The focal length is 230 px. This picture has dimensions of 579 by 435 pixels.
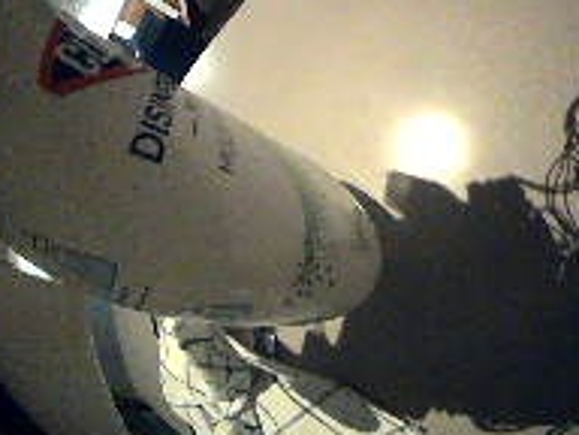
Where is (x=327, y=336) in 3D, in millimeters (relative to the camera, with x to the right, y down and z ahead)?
(24, 89, 166)

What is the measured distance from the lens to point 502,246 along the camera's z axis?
90 mm

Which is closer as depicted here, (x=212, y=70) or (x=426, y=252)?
(x=426, y=252)

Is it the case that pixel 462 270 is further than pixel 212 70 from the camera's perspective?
No

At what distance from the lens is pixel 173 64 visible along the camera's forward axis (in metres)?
1.199

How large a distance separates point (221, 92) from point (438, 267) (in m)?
0.349

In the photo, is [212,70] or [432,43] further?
[212,70]

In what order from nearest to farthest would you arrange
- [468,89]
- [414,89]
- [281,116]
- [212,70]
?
[468,89] → [414,89] → [281,116] → [212,70]

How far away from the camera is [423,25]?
10.5cm

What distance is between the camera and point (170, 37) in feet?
3.559

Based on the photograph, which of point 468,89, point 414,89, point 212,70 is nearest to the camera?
point 468,89

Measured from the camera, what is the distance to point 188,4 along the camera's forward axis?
2603 millimetres

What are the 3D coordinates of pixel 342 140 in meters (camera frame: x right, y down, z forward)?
(0.039, -0.056, 0.159)

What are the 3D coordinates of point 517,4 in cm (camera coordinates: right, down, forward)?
(15.4, -12.6, 5.3)

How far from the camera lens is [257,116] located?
9.27 inches

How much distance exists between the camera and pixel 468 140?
98 millimetres

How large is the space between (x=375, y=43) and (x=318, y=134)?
92mm

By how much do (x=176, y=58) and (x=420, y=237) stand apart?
168.9cm

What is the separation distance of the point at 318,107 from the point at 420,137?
0.309 ft

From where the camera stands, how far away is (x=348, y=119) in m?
0.155

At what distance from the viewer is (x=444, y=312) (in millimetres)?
112

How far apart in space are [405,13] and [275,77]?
0.154 m

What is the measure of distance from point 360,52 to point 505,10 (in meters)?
0.123
